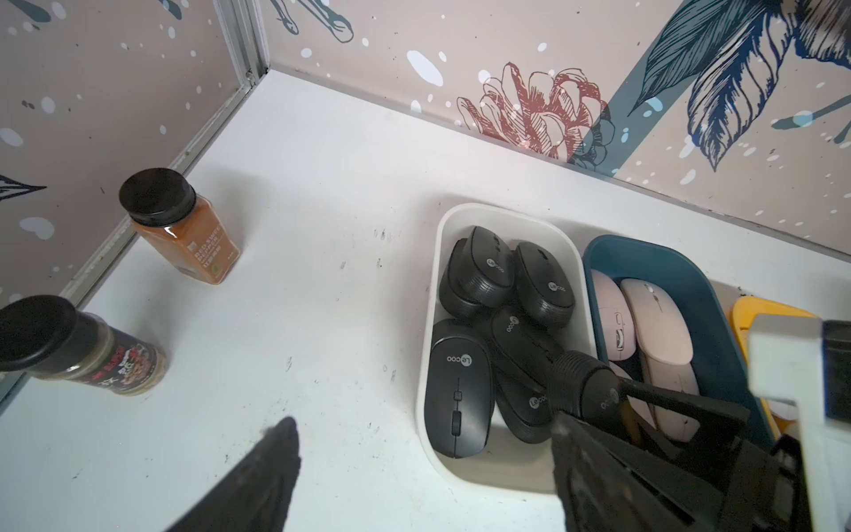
> To stack the white mice at (663, 337) on top of the black mice at (459, 383), which way across the picture must the white mice at (663, 337) be moved, right or left?
left
> Poking the white mice at (663, 337) so it drifts away from the black mice at (459, 383): left or right side, as the camera sees it?
left
